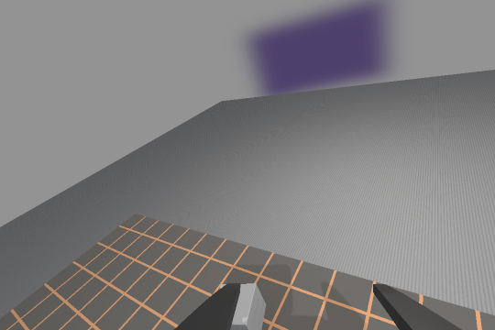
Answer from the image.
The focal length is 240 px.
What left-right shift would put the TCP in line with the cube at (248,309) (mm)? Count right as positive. -54
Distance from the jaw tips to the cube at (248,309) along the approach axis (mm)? 160
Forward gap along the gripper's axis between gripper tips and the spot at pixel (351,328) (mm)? 161
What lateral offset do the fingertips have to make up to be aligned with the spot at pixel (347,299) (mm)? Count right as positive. 83
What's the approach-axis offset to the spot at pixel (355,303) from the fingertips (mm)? 185
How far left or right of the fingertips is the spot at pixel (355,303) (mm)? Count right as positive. 90
